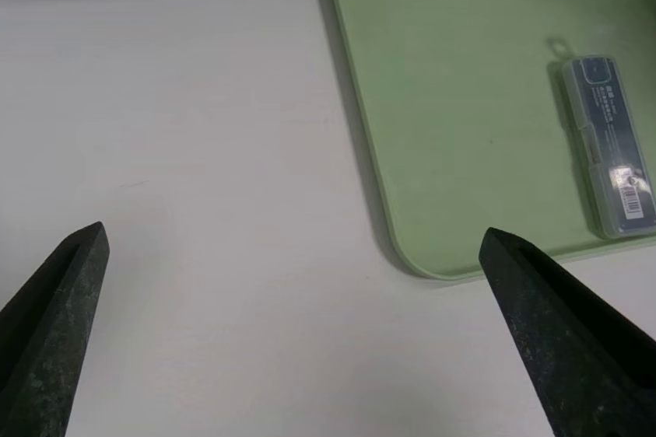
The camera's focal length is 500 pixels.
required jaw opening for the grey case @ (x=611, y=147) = 4 cm
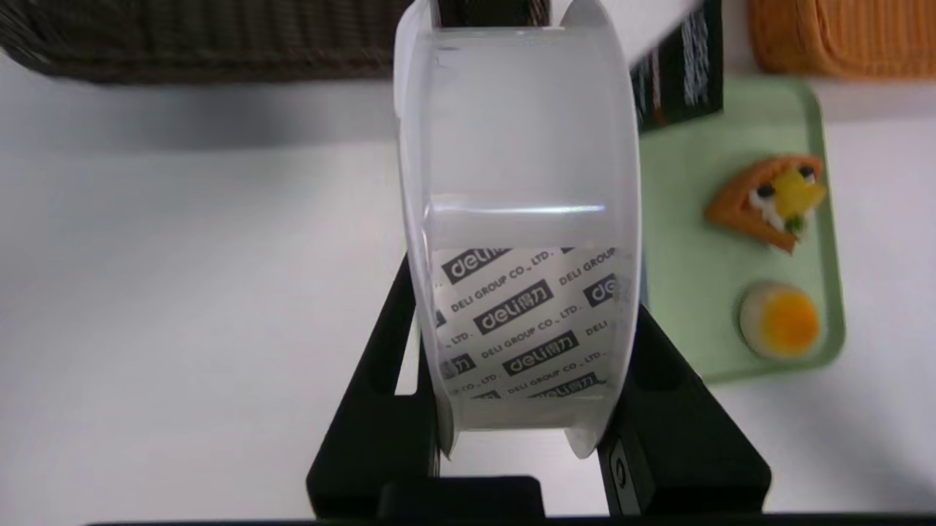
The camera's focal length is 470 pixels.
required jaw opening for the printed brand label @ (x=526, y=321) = 3 cm
